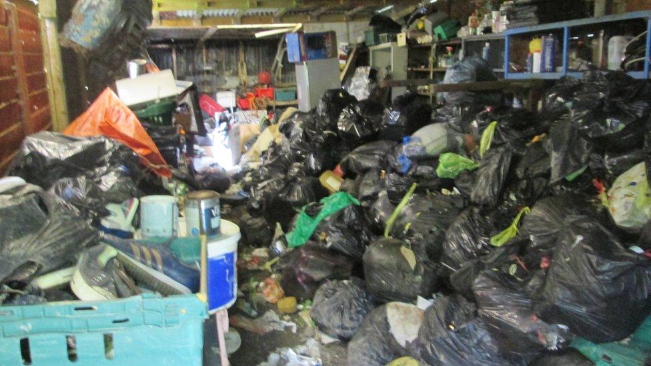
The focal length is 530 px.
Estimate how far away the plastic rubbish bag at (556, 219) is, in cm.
248.4
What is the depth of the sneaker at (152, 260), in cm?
154.3
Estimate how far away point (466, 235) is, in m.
2.746
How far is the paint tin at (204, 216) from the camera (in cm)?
215.4
